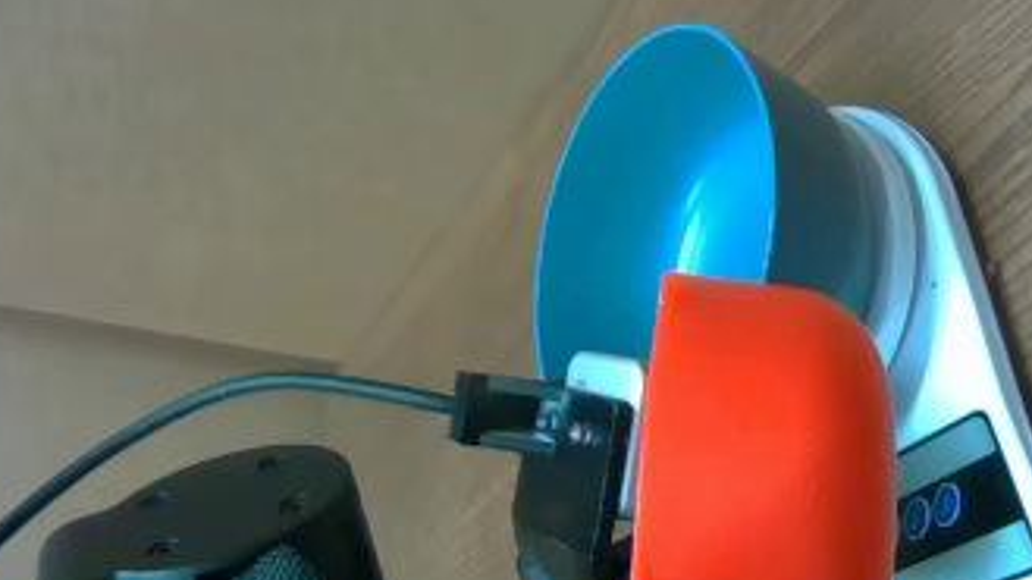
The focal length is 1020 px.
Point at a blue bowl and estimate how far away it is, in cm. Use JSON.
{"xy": [707, 180], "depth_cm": 43.7}
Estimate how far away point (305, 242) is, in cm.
84.5
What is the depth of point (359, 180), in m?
0.78
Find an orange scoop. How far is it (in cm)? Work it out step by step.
Location: (763, 509)
Endpoints: (637, 511), (894, 530)
Span in the image = √((894 - 637)² + (530 - 511)²) = 258 px
Physical span ≈ 2.9 cm
Depth = focal length · physical span / span in the image = 1020 · 2.9 / 258 = 11.5 cm
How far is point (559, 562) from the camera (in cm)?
28.7
